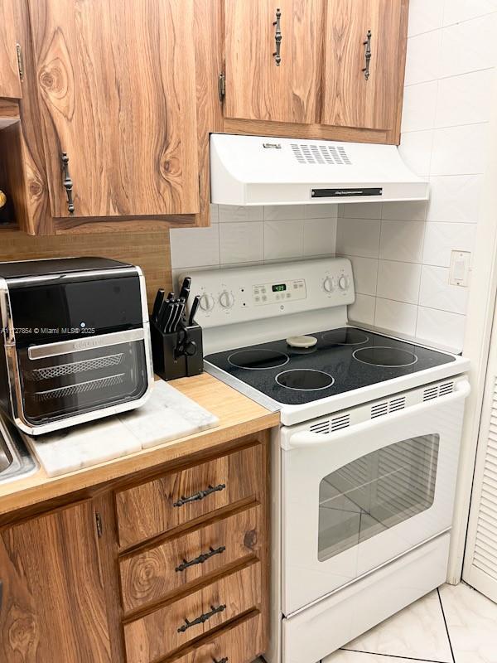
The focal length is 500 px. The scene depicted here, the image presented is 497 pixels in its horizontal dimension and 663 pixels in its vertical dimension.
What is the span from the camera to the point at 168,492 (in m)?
1.23

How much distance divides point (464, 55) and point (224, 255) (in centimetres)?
101

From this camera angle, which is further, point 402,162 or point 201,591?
point 402,162

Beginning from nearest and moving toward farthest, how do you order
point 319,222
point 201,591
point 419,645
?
point 201,591
point 419,645
point 319,222

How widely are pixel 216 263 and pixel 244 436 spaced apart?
0.75m

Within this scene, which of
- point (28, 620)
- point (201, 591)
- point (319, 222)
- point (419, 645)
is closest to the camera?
point (28, 620)

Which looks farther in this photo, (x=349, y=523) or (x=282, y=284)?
(x=282, y=284)

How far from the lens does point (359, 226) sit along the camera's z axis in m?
2.04

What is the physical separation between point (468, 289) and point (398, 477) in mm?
668

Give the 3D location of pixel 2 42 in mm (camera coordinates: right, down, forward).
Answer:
(-530, -623, 1080)

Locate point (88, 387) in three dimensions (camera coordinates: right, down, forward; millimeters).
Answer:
(-383, 134, 1197)

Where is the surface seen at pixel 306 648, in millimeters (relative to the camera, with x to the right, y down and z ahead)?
(179, 973, 1538)

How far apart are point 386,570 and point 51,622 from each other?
106cm

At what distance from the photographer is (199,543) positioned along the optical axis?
4.30 feet

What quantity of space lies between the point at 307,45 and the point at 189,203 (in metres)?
0.61

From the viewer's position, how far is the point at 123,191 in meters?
1.30

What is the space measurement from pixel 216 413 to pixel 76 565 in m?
0.48

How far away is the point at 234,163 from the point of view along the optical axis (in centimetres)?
139

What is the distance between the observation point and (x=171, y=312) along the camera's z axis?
5.01 ft

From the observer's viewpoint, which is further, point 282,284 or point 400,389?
point 282,284

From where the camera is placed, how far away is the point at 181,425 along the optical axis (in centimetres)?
121

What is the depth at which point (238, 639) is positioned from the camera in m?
1.47

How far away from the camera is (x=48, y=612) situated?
3.65 ft
